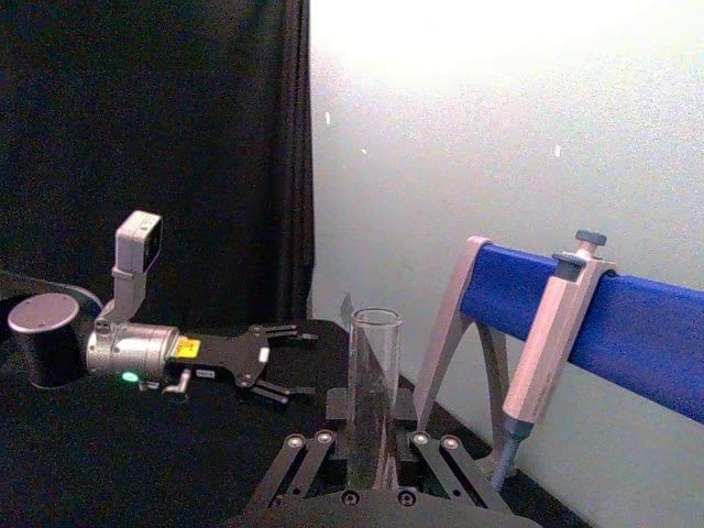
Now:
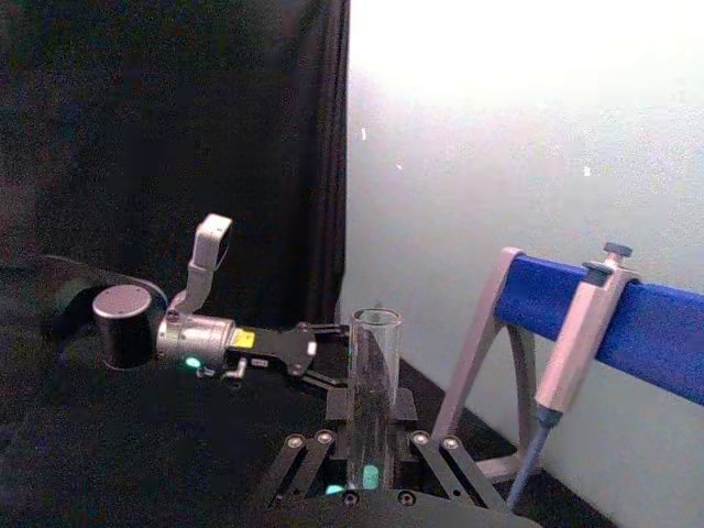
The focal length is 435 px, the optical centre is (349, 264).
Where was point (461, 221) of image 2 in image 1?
[428, 210]
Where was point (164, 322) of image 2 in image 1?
[93, 334]
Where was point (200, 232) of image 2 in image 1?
[121, 232]
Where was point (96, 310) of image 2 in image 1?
[11, 325]
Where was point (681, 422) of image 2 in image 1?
[661, 421]
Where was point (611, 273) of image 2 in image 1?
[583, 265]
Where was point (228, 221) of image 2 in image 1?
[156, 218]
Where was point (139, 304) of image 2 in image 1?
[63, 314]
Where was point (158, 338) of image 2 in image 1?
[88, 352]
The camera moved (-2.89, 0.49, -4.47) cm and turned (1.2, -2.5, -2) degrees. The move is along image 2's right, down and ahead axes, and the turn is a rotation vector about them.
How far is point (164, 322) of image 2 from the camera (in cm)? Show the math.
In image 1: (93, 334)
Lens distortion: small
Without the rotation = (93, 334) rotated by (-1.2, 2.5, 2) degrees = (115, 333)
Parallax in x = 115 - 164 = -49 px
Pixels from centre = 115 - 349 = -234 px
Depth = (focal length · move right - pixels from centre · move ahead) / parallax = (435 · (-2.89) - (-234) · (-4.47)) / (-49) = (-1257.15 - 1045.98) / (-49) = -2303.13 / (-49) = 47.0 cm
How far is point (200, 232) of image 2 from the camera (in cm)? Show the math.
In image 1: (121, 232)
Lens distortion: small
Without the rotation = (121, 232) rotated by (-1.2, 2.5, 2) degrees = (146, 234)
Parallax in x = 146 - 200 = -54 px
Pixels from centre = 146 - 349 = -203 px
Depth = (focal length · move right - pixels from centre · move ahead) / parallax = (435 · (-2.89) - (-203) · (-4.47)) / (-54) = (-1257.15 - 907.41) / (-54) = -2164.56 / (-54) = 40.1 cm
